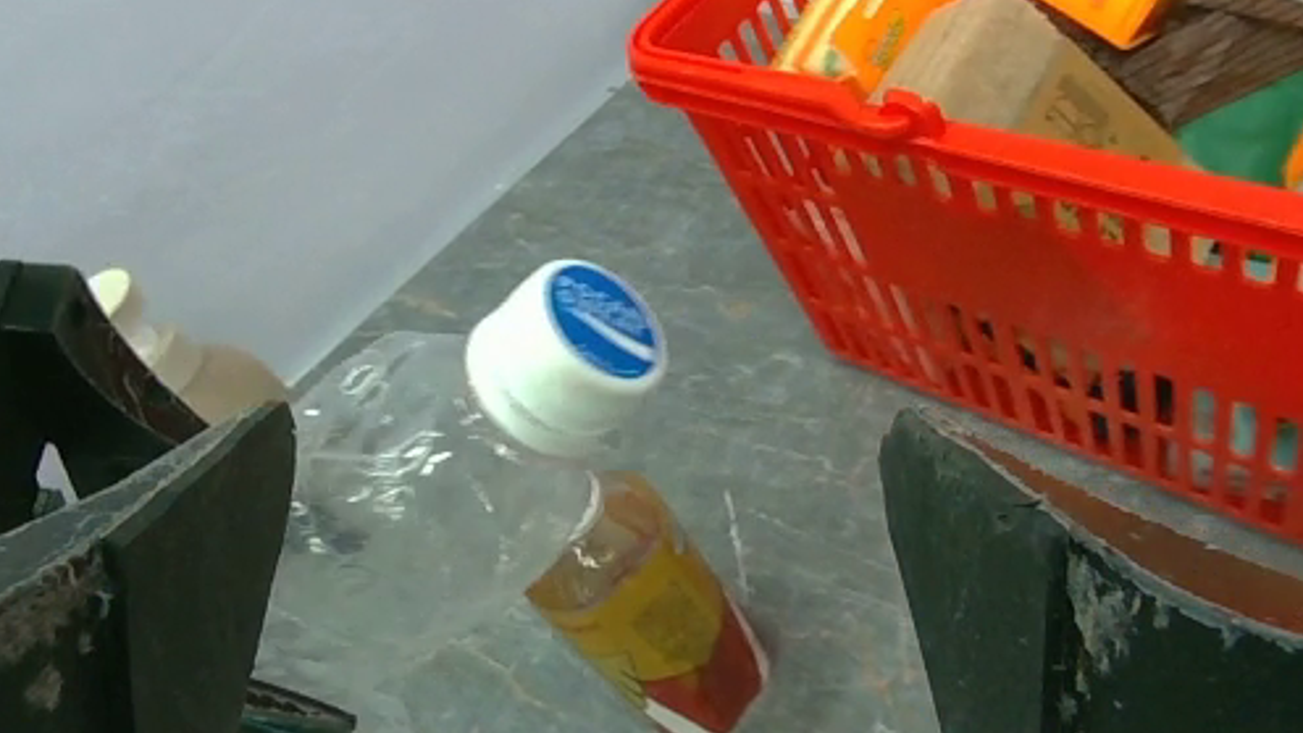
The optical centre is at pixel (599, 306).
so where's the bottle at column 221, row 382 relative to the camera? x, y, z please, in cm, axes x right, y forward, z up.
Answer:
-22.2, 60.3, -4.5
